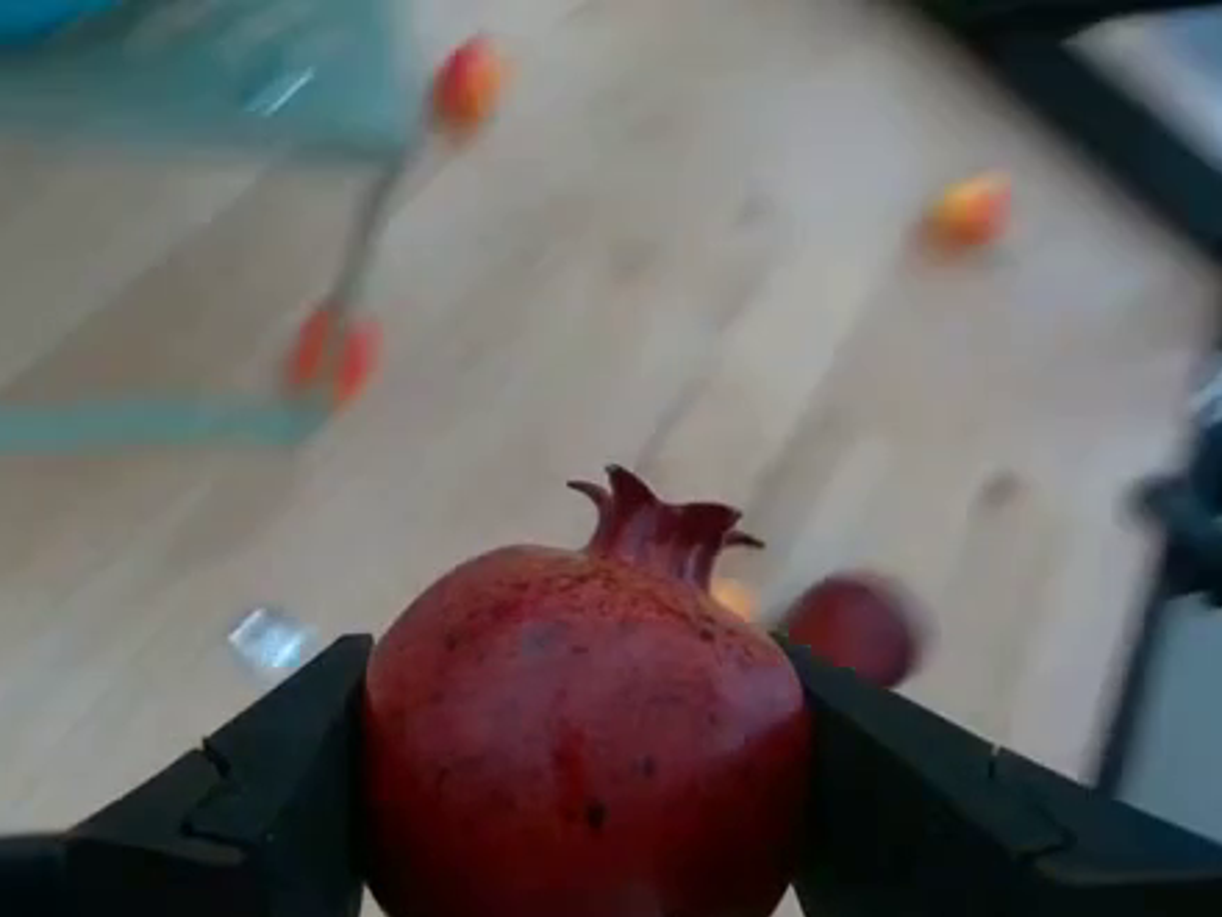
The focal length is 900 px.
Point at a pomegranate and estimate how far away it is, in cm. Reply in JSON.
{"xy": [584, 737], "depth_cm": 7.6}
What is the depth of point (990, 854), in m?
0.06
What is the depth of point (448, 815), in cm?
7.7
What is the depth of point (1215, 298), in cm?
53.3
